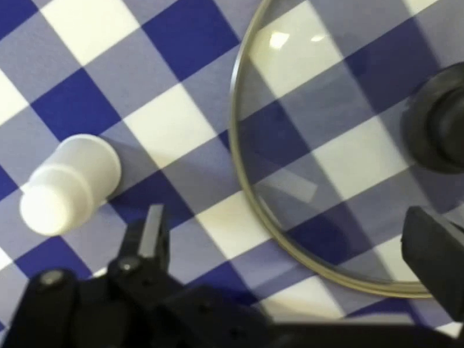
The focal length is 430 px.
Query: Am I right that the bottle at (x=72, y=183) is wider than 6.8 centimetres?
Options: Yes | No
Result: No
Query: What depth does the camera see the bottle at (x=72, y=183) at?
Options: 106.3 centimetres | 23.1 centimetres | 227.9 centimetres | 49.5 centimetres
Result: 23.1 centimetres
